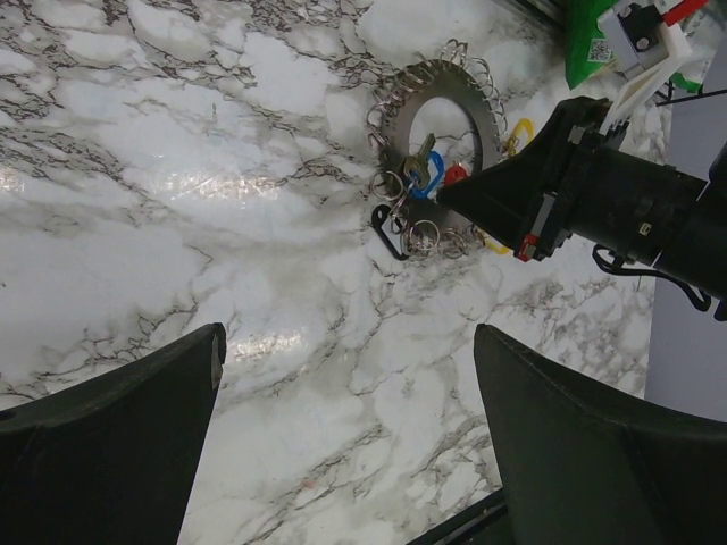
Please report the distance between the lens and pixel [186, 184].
24 centimetres.
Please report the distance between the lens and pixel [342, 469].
33 centimetres.
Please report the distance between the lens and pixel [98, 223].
21 centimetres.
